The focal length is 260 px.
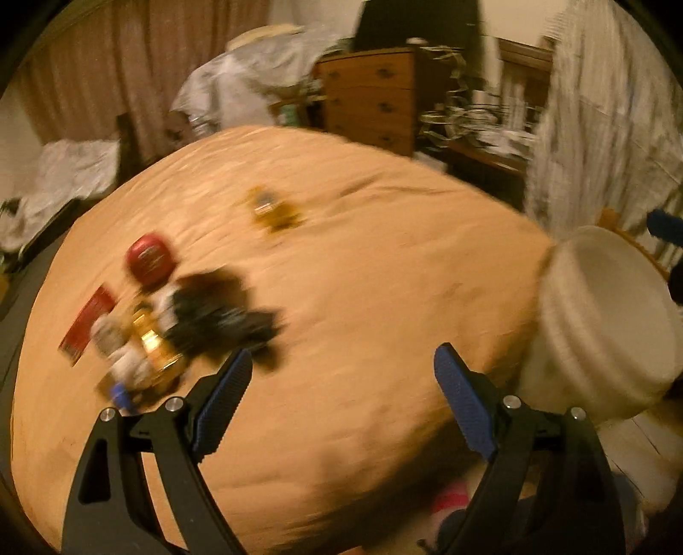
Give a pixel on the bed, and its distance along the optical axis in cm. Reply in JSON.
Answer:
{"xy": [363, 278], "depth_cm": 26.2}

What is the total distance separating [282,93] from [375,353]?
6.595 ft

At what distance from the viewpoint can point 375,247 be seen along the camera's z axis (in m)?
0.29

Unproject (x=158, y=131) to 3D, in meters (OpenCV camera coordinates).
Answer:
(-1.626, -1.322, 1.579)

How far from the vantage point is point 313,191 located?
40.8 centimetres

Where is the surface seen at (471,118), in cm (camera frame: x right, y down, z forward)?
(56.0, -71.6, 87.9)

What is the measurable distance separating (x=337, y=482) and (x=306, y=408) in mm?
60

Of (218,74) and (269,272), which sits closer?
(269,272)

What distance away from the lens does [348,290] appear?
25.4 cm

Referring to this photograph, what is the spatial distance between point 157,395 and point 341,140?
2.120 feet

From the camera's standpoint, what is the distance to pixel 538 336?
0.21m

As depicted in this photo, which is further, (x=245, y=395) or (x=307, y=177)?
(x=307, y=177)

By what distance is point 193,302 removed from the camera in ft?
0.74

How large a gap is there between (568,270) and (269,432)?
1.014 ft

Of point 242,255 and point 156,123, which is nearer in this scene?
point 242,255

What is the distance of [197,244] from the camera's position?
0.35 m

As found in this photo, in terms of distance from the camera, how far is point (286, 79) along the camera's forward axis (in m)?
1.44

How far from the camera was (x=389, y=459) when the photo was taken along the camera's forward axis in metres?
0.14
